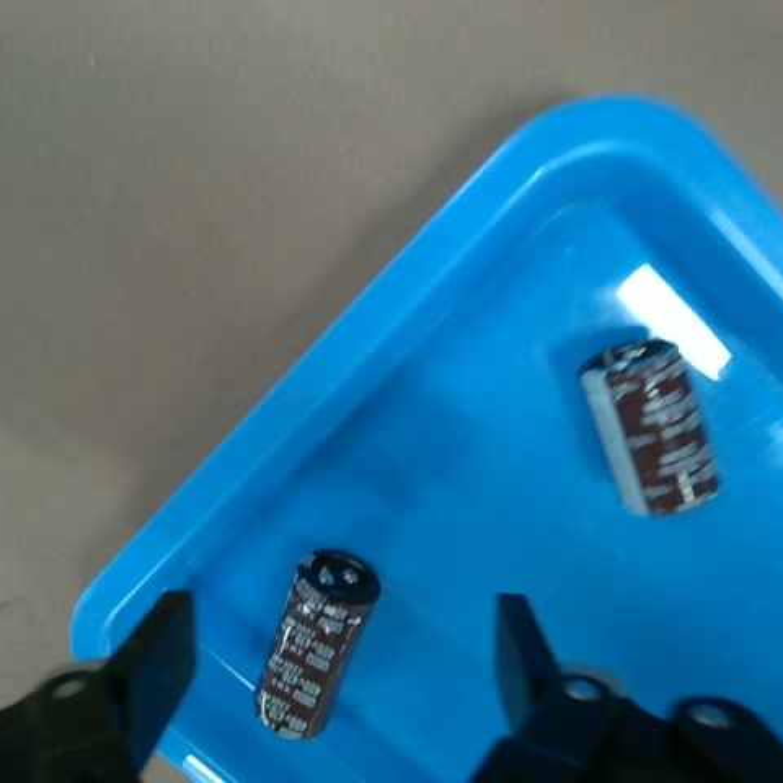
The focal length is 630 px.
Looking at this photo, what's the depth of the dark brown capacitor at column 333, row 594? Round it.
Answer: approximately 21 cm
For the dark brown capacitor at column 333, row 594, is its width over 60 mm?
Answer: no
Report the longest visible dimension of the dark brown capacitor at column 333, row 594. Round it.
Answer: approximately 7 cm
